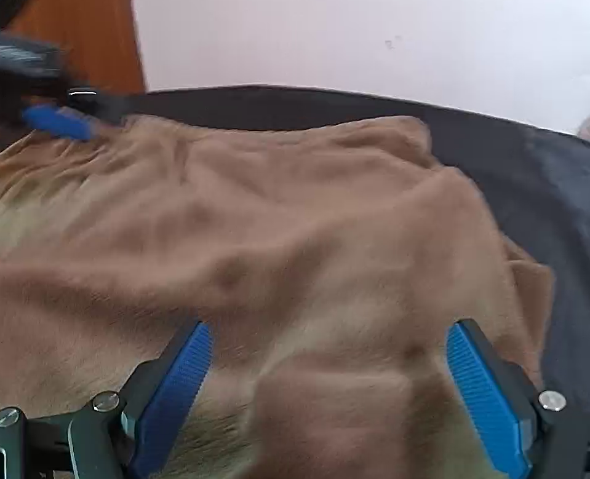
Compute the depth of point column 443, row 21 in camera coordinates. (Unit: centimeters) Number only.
115.0

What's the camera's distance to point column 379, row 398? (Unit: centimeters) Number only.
13.1

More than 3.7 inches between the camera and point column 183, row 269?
yes

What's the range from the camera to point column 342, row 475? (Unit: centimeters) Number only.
11.5

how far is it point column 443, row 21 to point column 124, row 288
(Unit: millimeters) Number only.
1420

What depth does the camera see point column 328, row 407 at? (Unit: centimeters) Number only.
13.1

